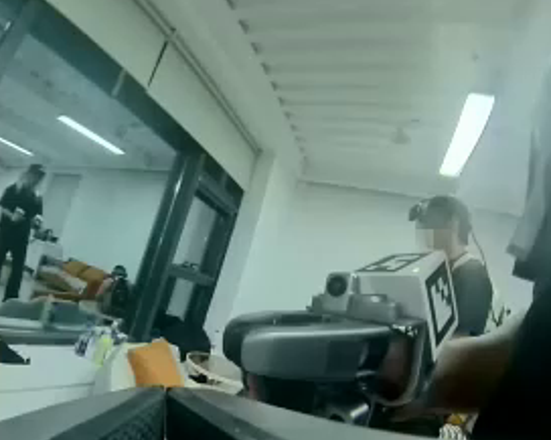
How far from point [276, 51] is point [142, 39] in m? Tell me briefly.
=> That's roughly 1.12 meters.
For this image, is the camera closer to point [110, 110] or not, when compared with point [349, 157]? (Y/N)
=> Y
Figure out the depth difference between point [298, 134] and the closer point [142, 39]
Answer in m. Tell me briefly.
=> Close to 1.89 meters.
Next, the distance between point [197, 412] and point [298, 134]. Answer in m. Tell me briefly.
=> Estimated: 3.63 meters.
